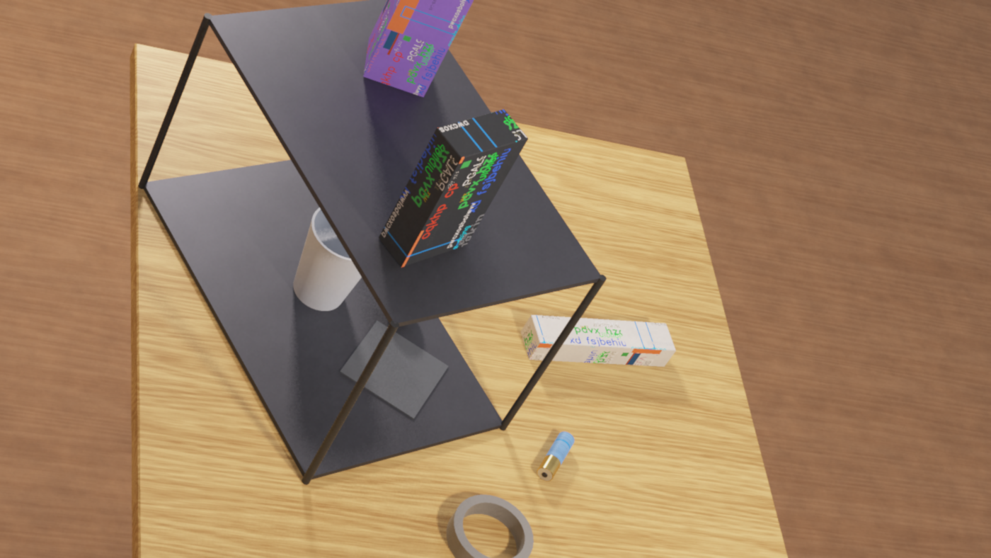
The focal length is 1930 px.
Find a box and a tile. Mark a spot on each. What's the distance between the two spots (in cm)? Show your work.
Box: at (452, 187), depth ≈ 193.3 cm
Tile: at (396, 371), depth ≈ 229.5 cm
Gap across the image ≈ 21.5 cm
Depth gap = 229.5 − 193.3 = 36.2 cm
Distance = √(gap across the image² + depth gap²) = √(21.5² + 36.2²) = 42.1 cm
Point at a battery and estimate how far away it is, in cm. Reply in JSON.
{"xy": [555, 456], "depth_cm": 229.1}
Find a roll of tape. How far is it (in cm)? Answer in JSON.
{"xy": [495, 511], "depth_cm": 221.3}
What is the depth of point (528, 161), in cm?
265.2
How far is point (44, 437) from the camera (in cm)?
301.2
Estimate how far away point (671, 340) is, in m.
2.478
